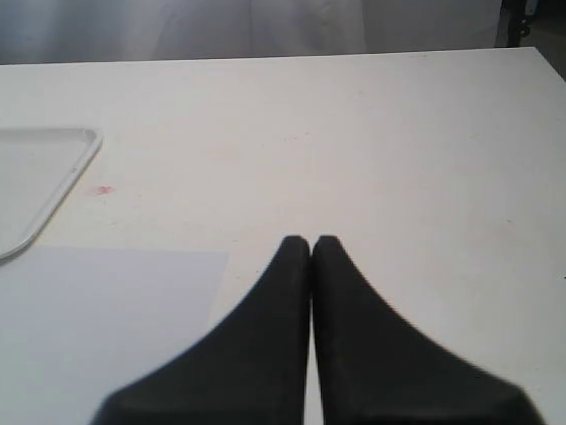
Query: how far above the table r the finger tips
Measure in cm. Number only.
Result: 16.8
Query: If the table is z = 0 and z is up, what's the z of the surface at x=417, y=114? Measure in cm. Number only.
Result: 0.0
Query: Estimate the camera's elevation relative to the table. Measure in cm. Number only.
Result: 26.3
